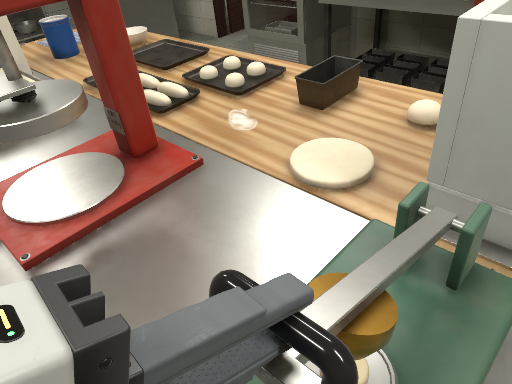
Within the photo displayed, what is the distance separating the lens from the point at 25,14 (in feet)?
13.677

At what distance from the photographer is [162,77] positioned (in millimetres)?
1490

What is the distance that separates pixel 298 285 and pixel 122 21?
78.0 centimetres

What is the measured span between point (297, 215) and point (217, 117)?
0.508 m

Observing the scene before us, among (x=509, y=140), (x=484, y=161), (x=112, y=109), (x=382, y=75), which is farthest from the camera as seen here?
(x=382, y=75)

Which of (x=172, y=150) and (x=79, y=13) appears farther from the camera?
(x=172, y=150)

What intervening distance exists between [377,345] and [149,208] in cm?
63.1

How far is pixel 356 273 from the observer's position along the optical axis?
1.181 ft

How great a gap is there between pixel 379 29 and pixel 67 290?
3621 millimetres

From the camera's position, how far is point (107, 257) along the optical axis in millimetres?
747

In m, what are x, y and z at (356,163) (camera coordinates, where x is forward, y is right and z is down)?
(0.872, 0.221, -0.063)

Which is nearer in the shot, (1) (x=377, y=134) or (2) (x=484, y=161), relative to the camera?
(2) (x=484, y=161)

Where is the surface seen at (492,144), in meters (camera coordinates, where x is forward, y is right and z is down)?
(0.582, 0.347, -0.070)

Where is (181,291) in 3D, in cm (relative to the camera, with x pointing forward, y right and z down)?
(66.5, -12.5, 16.7)

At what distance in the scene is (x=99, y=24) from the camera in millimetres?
801

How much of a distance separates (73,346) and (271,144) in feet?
2.994

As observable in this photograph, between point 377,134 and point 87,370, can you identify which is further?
point 377,134

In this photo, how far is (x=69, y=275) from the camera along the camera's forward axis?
16.0 centimetres

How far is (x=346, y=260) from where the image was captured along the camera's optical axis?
552 mm

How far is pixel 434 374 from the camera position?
0.415 metres

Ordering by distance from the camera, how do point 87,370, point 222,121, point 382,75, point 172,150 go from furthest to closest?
1. point 382,75
2. point 222,121
3. point 172,150
4. point 87,370

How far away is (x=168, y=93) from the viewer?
1308 mm

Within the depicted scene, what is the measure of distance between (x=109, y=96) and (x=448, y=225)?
745 millimetres
